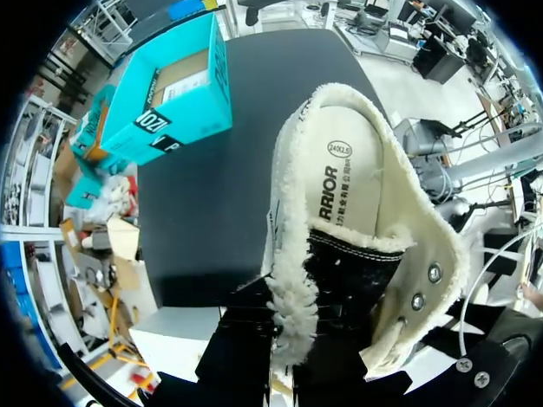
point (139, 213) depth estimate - 38.9 cm
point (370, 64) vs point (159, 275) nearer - point (159, 275)
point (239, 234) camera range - 36.6 cm
